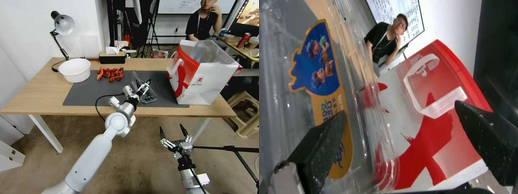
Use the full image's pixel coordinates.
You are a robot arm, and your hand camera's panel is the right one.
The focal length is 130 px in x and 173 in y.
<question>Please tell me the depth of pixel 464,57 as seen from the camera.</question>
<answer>~4.072 m.</answer>
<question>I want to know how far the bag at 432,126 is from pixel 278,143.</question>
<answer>~0.263 m.</answer>
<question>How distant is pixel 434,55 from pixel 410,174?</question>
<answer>~0.229 m.</answer>
